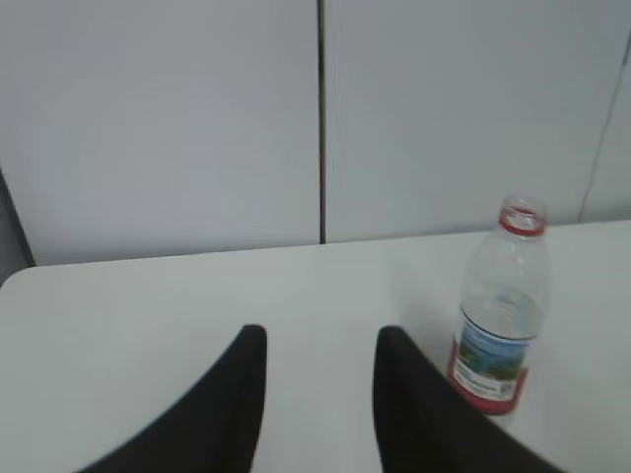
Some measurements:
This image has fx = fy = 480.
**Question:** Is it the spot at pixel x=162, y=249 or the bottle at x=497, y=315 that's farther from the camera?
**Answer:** spot at pixel x=162, y=249

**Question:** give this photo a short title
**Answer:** clear bottle on a white table

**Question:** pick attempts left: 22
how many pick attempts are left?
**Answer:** there are 22 pick attempts left.

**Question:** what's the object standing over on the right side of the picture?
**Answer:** a plastic bottle

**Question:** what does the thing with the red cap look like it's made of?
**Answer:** it looks like it's made of clear plastic.

